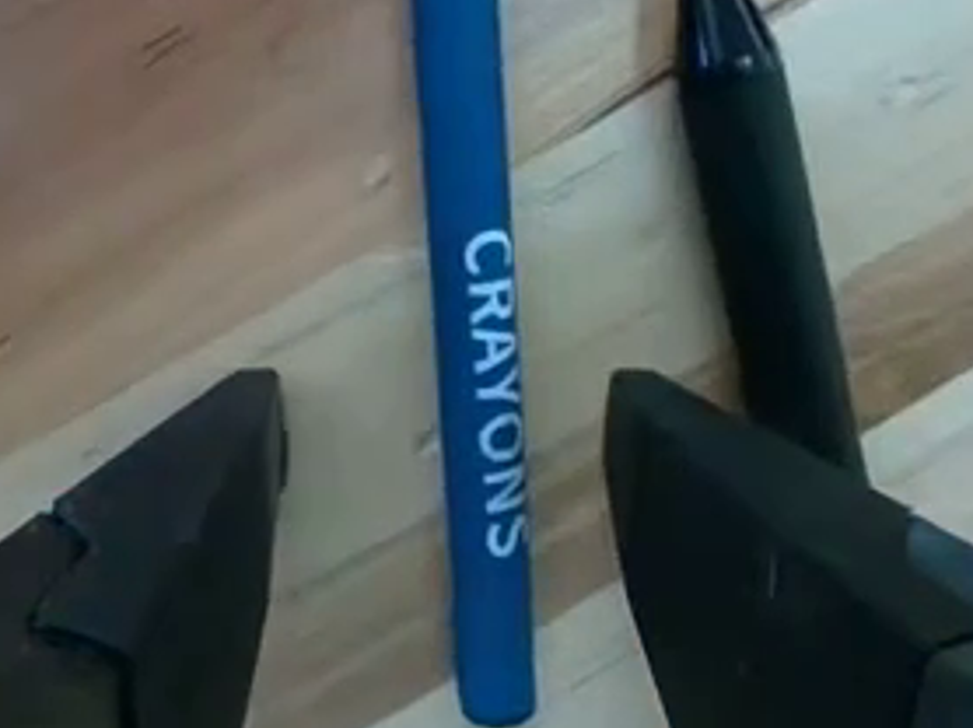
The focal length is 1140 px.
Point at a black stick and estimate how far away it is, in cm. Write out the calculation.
Pixel: (750, 166)
Endpoints: (705, 223), (814, 199)
Span in the image = sqrt((814 - 705)^2 + (223 - 199)^2) = 112 px
Real span ≈ 1.1 cm
Depth = focal length * real span / span in the image = 1140 * 1.1 / 112 = 11.2 cm
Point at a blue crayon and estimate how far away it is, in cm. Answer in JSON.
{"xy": [460, 292], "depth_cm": 10.8}
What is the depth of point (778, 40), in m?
0.113
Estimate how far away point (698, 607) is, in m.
0.085
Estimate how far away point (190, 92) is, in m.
0.105
